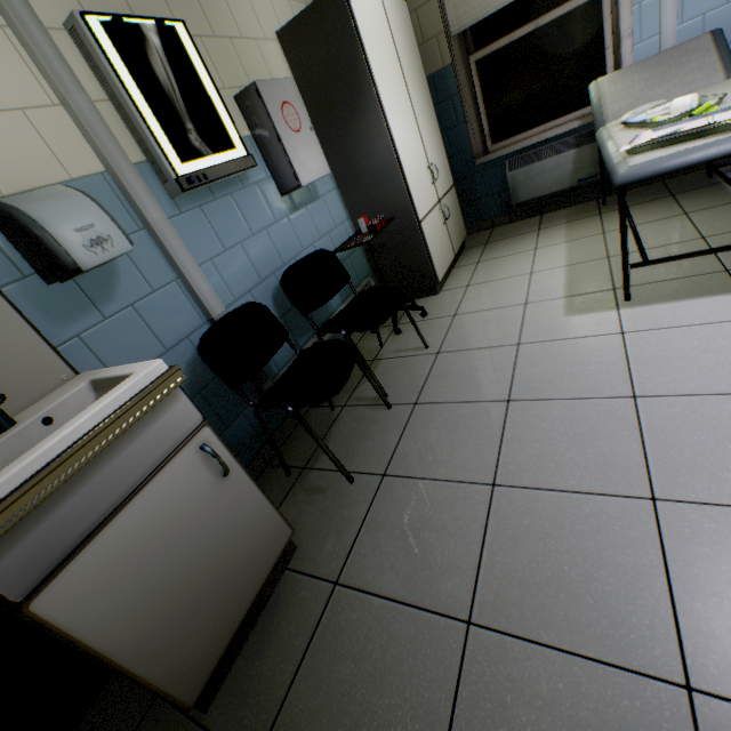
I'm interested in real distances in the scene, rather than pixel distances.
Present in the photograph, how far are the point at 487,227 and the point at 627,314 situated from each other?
2556 millimetres

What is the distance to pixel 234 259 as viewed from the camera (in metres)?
2.08

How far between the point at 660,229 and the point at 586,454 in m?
2.19

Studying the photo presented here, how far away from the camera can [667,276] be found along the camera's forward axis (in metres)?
2.12

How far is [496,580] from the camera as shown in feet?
3.80

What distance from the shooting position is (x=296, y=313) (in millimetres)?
2473

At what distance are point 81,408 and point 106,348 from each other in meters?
0.38

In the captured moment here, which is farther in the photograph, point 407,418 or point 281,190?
point 281,190

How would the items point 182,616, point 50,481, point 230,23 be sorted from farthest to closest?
point 230,23
point 182,616
point 50,481

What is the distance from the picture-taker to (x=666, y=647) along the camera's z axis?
0.89 meters

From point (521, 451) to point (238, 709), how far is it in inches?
52.2

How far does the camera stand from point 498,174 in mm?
3836

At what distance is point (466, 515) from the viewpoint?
1382 millimetres

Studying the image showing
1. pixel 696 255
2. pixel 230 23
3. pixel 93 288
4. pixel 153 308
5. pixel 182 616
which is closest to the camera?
pixel 182 616

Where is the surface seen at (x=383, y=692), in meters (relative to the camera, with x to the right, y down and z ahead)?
(0.05, 0.93, 1.04)

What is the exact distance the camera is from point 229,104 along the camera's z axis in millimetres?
2143

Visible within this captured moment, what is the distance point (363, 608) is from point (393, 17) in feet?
12.5

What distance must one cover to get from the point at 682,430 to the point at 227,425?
78.3 inches

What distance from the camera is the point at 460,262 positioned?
3662 mm

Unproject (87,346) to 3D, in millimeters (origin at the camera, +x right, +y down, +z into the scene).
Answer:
(-1102, -75, 1448)

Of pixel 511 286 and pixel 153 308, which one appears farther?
pixel 511 286

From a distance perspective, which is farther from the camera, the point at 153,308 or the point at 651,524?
the point at 153,308

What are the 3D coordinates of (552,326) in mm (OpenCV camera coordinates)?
(1106, -233, 2164)
